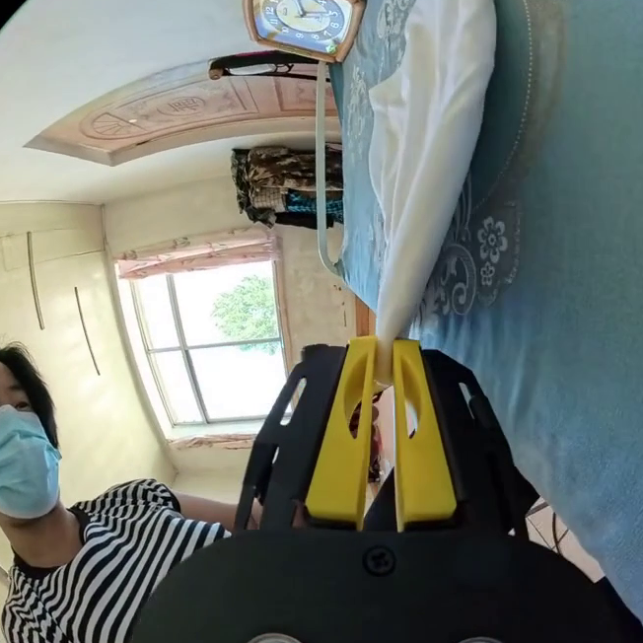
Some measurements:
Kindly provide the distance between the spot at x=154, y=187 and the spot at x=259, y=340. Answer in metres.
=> 2.56 metres
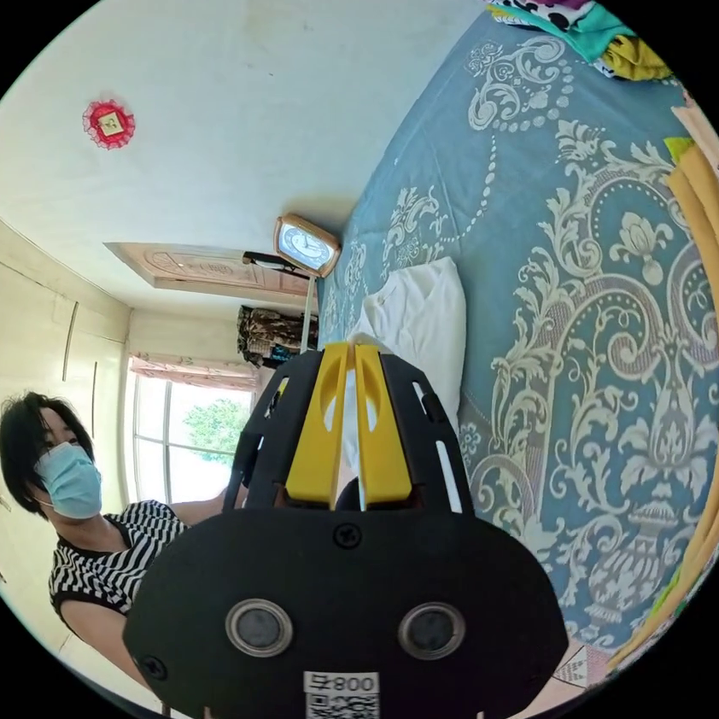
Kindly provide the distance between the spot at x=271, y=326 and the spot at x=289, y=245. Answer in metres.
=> 1.64 metres
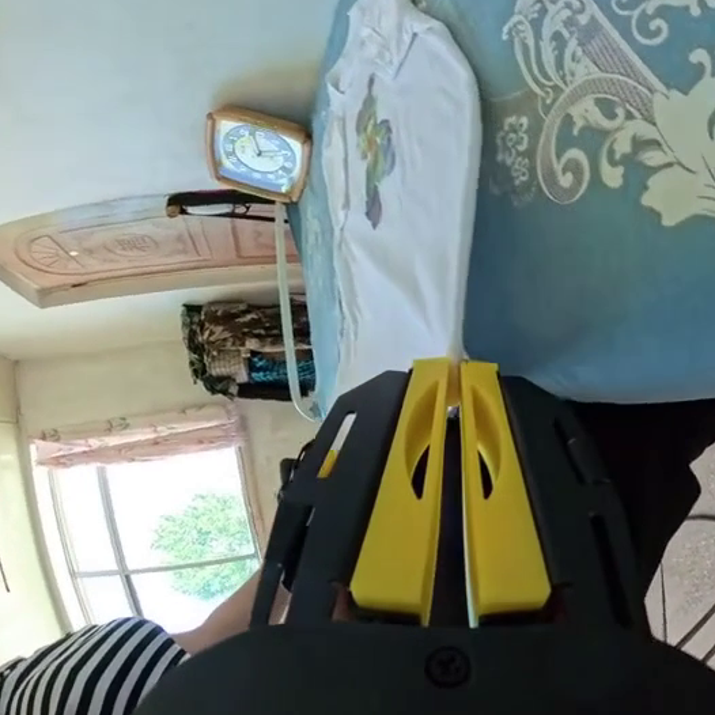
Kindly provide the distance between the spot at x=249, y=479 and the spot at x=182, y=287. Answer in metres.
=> 1.97 metres
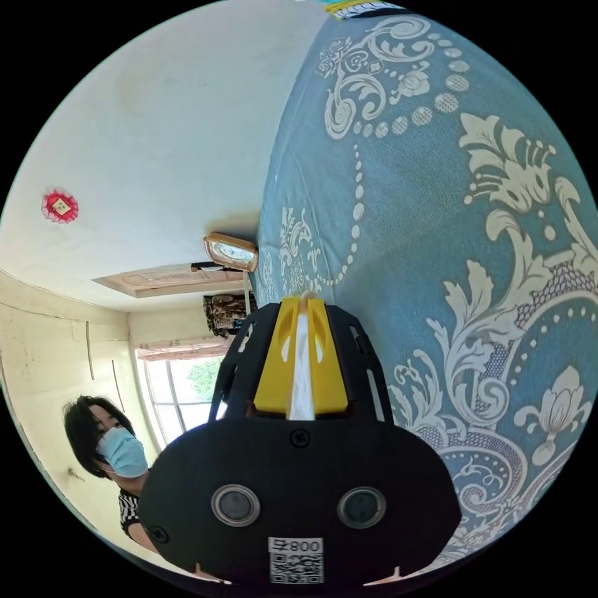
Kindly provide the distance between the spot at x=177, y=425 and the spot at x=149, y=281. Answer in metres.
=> 3.81 metres
